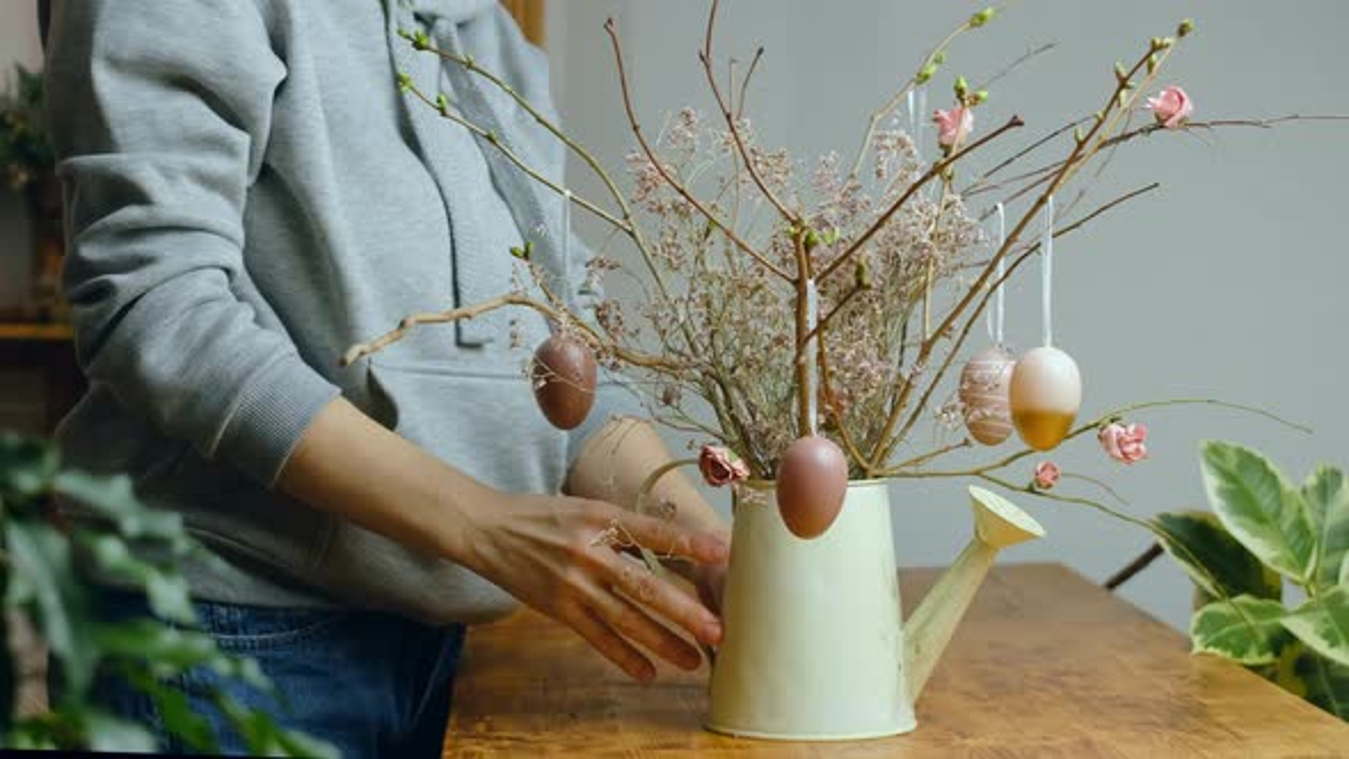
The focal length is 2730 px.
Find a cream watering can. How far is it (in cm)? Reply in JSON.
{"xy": [837, 618], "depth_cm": 167.3}
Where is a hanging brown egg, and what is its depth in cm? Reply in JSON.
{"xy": [812, 485], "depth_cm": 152.9}
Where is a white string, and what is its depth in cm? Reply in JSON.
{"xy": [1048, 273], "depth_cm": 160.2}
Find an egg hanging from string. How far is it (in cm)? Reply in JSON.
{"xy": [1046, 371], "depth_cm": 158.5}
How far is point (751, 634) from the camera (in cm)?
168.6
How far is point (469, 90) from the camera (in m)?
1.98
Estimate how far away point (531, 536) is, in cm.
166.0
